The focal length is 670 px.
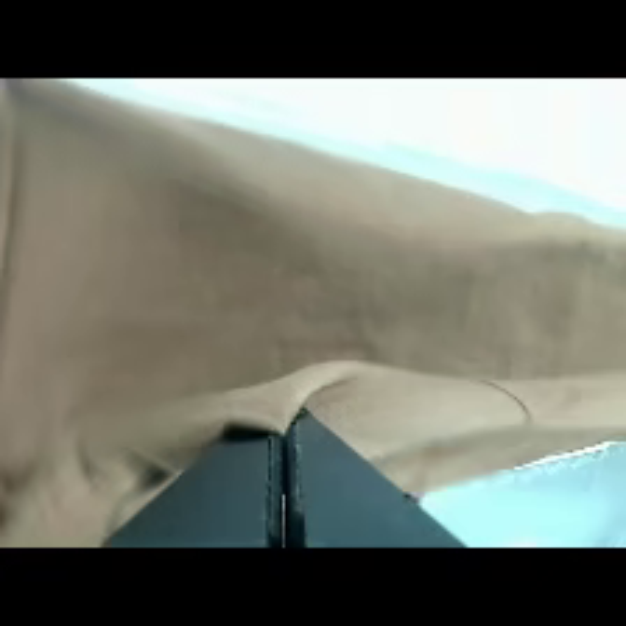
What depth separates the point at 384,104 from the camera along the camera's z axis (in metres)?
0.29

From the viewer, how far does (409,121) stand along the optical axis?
30.1 centimetres

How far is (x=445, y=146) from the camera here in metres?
0.32

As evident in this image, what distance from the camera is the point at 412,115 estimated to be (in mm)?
301

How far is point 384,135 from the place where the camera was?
29.3cm
